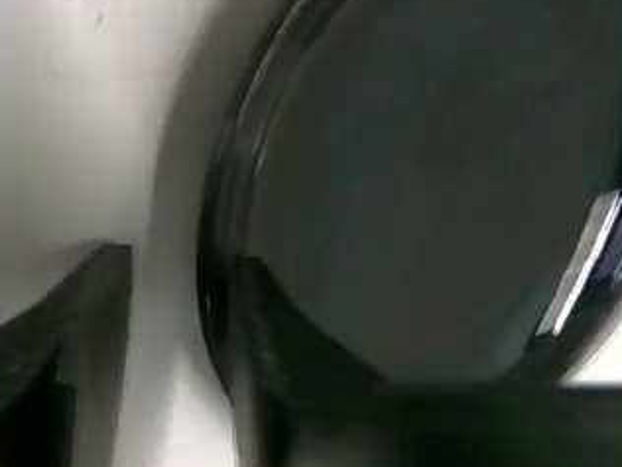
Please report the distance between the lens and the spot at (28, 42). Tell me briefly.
Depth: 0.121 m.
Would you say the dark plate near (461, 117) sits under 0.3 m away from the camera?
yep
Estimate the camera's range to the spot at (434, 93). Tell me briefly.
0.173 m.
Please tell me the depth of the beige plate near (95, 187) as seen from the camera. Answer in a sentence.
I can't spot any beige plate.
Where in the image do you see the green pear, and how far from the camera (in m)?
This photo doesn't show any green pear.
